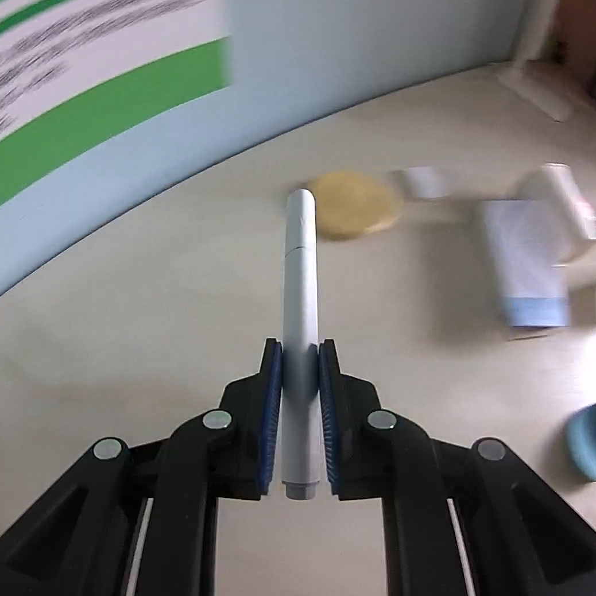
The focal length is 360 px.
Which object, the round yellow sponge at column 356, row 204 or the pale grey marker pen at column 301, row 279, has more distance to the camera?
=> The round yellow sponge.
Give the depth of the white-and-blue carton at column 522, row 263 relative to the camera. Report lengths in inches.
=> 10.1 inches.
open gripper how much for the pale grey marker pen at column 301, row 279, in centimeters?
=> 1.3 centimeters.
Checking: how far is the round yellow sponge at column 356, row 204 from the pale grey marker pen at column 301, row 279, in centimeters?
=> 20.4 centimeters.
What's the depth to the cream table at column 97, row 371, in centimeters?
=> 24.2 centimeters.
